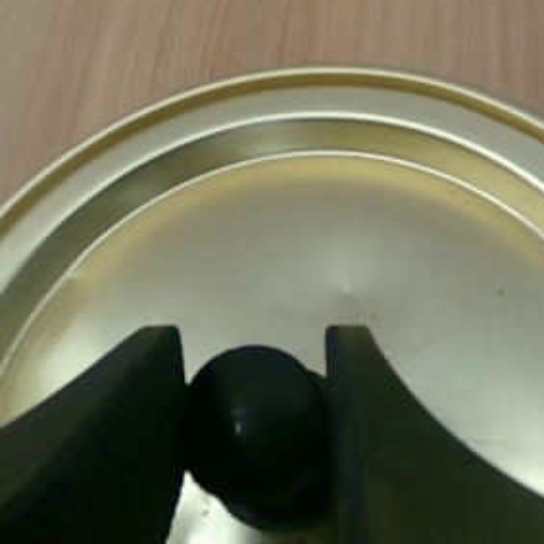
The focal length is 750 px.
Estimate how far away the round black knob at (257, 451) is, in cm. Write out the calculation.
Real size ≈ 2.8 cm
Edge pixels: (257, 346), (257, 529)
Size in the image = 529 - 346 = 183 px
Depth = focal length × real size / size in the image = 750 × 2.8 / 183 = 11.5 cm
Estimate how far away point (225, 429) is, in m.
0.111
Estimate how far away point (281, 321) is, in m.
0.141
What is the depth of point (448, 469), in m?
0.071
